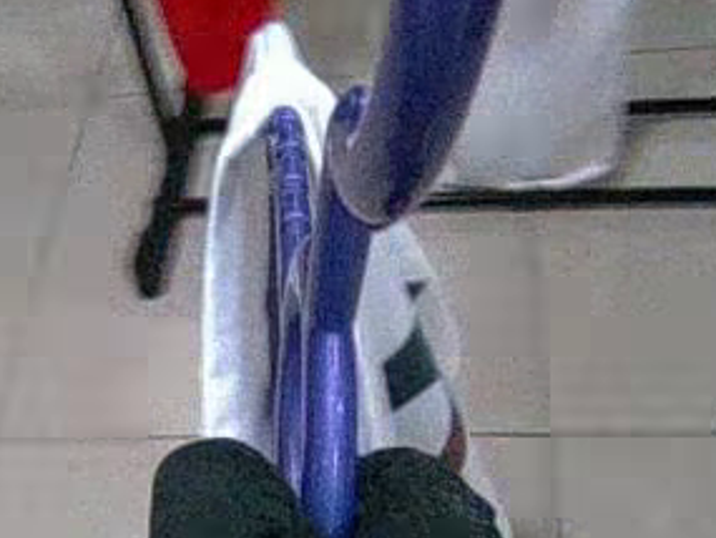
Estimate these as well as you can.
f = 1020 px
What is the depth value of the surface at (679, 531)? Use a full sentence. Measured from the camera, the surface at (679, 531) is 861 mm away.
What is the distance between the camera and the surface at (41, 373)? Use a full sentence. The range from the camera to the surface at (41, 373) is 1020 mm.
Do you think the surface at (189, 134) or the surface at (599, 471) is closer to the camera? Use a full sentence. Comparing the surface at (189, 134) with the surface at (599, 471), the nearer to the camera is the surface at (599, 471).
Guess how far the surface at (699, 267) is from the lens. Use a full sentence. From the lens, the surface at (699, 267) is about 1028 mm away.
